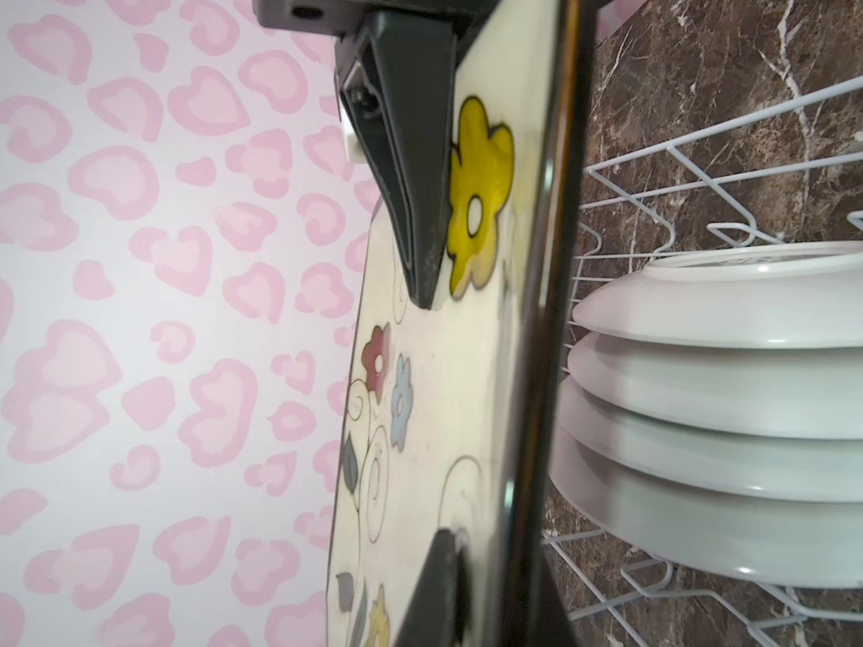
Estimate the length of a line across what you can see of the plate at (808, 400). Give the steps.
Actual size ≈ 3.0 cm
Edges: (808, 437), (809, 350)
Apparent size = √((809 - 808)² + (437 - 350)²) = 87 px
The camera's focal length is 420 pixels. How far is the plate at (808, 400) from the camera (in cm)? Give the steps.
Distance = focal length × actual size / apparent size = 420 × 3.0 / 87 = 14.5 cm
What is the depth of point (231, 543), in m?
0.43
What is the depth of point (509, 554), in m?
0.07
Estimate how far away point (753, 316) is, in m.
0.16
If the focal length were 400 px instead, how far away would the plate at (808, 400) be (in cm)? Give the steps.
Distance = focal length × actual size / apparent size = 400 × 3.0 / 87 = 13.8 cm
